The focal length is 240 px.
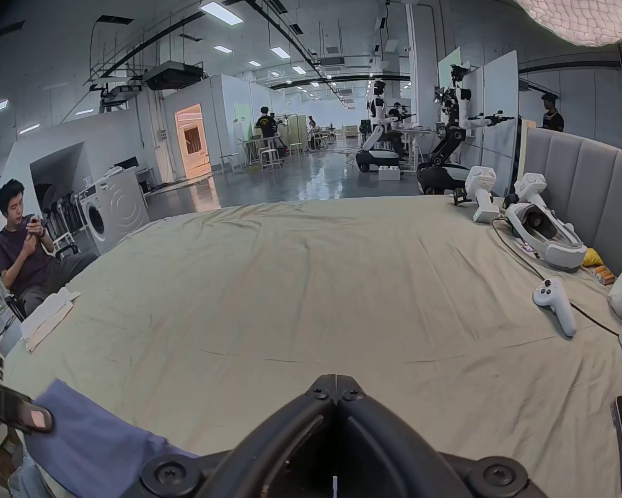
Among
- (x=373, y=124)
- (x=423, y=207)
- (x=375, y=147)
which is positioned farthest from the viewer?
(x=375, y=147)

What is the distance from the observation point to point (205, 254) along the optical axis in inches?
25.89

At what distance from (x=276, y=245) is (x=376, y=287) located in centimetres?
31.0

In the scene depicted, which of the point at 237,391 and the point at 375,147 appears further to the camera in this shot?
the point at 375,147

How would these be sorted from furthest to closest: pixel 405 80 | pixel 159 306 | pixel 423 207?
pixel 405 80
pixel 423 207
pixel 159 306

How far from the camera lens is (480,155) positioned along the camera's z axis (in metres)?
2.623

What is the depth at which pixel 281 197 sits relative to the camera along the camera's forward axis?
3079 mm

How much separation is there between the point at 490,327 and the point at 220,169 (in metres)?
7.365

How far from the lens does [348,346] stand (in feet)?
1.044

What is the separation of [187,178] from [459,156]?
6844 millimetres

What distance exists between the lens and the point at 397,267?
479mm

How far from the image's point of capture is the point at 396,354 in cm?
29.1

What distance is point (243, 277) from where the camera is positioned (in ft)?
1.702

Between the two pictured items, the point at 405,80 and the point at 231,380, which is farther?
the point at 405,80

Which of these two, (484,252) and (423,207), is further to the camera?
(423,207)

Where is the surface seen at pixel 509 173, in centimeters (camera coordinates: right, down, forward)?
(208.0, -88.3, 187.1)

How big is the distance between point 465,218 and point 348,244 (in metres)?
0.436

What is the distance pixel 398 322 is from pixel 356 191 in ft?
8.875

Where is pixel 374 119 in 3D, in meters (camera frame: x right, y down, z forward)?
(0.952, -2.113, 3.413)

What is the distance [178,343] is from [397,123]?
13.855ft

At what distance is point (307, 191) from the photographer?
314.4 centimetres

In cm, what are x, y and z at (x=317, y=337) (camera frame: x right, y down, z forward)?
(0.8, 13.2, 34.2)

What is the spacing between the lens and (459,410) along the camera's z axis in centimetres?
19.8
